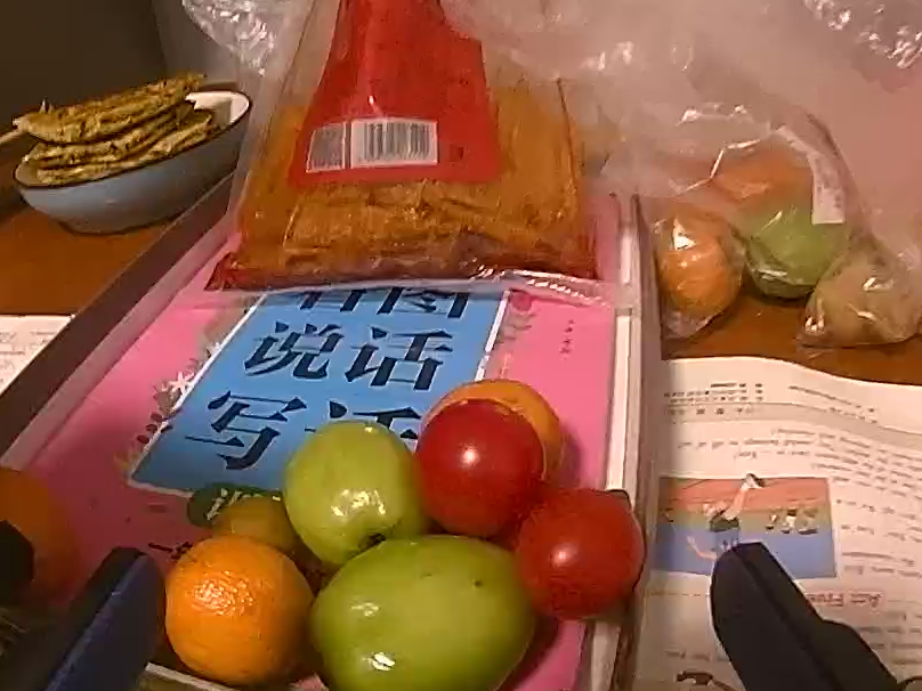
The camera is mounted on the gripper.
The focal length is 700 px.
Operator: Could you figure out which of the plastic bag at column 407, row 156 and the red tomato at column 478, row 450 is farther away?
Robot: plastic bag
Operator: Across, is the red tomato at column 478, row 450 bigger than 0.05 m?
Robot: No.
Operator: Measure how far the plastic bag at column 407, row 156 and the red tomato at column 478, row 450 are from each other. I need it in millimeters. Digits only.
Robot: 170
